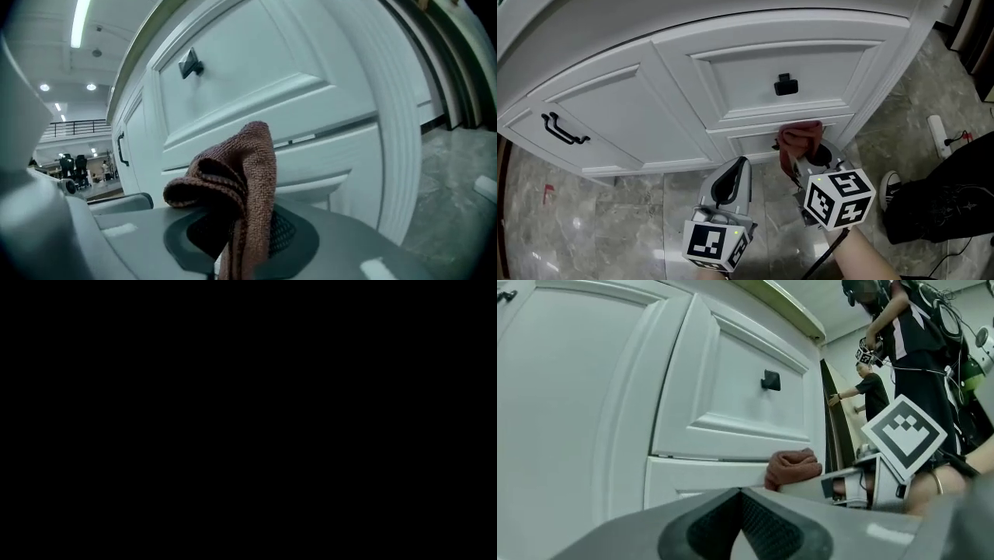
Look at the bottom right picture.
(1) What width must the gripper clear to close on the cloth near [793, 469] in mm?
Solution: 41 mm
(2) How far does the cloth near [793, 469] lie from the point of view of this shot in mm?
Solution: 159 mm
